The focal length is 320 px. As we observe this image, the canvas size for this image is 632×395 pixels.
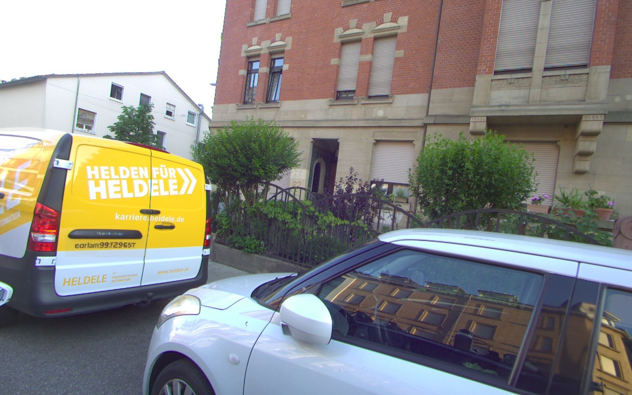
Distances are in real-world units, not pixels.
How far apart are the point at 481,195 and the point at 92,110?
32120mm

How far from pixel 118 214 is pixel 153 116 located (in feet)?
109

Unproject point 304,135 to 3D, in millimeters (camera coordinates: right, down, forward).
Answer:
(-527, -2723, 12978)

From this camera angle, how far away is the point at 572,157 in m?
8.38

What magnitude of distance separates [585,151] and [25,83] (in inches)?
1406

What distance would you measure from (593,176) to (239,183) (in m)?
8.63

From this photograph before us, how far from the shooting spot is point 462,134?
437cm

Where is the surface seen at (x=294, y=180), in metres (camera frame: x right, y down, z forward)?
(-0.93, -0.99, 13.13)

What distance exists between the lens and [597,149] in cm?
785

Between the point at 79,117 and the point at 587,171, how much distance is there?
3290cm

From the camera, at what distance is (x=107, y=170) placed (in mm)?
2995

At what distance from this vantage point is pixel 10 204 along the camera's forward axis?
2768mm

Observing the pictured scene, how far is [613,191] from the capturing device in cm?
793

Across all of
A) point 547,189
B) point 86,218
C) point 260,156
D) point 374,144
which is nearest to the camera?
point 86,218

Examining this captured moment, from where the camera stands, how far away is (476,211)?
4337 millimetres

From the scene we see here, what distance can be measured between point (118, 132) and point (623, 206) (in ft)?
93.4

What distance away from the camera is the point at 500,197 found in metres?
4.41

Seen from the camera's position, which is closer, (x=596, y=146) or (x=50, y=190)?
(x=50, y=190)

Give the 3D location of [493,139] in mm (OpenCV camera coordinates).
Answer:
(2387, -877, 4396)

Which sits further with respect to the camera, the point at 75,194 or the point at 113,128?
the point at 113,128

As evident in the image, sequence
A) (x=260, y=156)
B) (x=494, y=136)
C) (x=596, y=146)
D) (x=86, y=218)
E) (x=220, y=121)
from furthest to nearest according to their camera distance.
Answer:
(x=220, y=121) → (x=596, y=146) → (x=260, y=156) → (x=494, y=136) → (x=86, y=218)

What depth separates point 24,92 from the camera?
26795 millimetres

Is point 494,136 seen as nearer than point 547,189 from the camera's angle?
Yes
